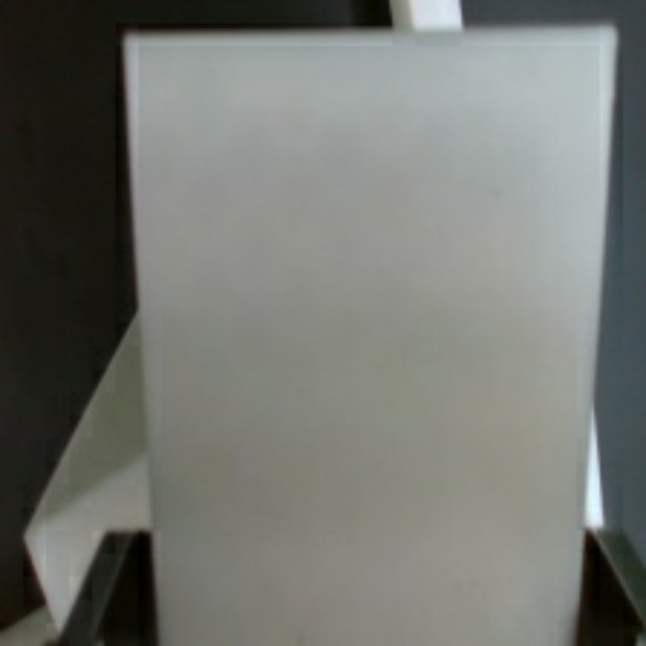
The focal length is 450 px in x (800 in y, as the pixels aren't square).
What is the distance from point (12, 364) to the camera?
8.57 inches

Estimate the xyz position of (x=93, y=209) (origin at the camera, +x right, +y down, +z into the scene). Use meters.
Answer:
(-0.108, -0.028, 0.212)

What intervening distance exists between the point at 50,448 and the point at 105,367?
36mm

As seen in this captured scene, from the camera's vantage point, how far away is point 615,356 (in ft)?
0.855

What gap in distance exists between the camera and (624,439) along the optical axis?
0.887 ft

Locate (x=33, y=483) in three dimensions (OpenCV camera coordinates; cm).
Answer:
(-14.7, 4.6, 22.7)

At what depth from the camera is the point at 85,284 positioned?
0.710 feet

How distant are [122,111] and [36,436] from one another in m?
0.101

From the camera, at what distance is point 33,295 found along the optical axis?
0.702 feet

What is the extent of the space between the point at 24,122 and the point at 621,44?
28.7 cm

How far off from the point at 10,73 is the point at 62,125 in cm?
2.4

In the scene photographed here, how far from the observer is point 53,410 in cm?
22.3

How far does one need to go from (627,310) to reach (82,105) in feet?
0.944

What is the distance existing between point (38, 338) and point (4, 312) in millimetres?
16

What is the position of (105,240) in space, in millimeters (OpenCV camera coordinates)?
(-104, -20, 214)

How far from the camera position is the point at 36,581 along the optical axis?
235 mm

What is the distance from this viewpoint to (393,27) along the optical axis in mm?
216

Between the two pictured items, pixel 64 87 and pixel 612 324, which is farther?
pixel 612 324

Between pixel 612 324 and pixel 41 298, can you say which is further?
pixel 612 324

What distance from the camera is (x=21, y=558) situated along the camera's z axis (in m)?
0.233
